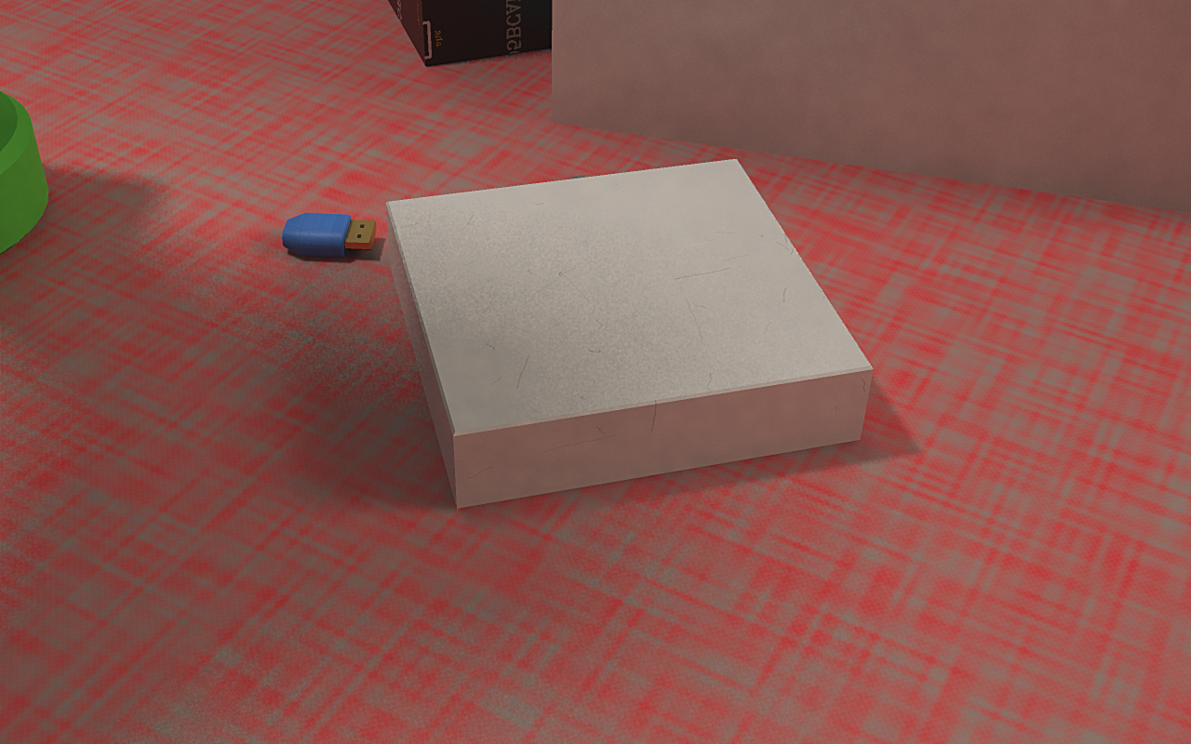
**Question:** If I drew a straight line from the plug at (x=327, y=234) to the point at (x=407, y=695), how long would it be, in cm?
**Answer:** 19.5 centimeters

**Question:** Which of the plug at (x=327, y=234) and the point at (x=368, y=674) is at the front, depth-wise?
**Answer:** the point at (x=368, y=674)

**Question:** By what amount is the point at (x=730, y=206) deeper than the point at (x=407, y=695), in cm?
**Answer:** 12.3 centimeters

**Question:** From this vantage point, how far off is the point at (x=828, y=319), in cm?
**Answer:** 44.2 centimeters

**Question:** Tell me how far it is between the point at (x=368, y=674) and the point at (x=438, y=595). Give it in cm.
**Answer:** 3.1 centimeters

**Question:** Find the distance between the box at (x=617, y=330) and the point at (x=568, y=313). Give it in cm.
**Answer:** 1.7 centimeters

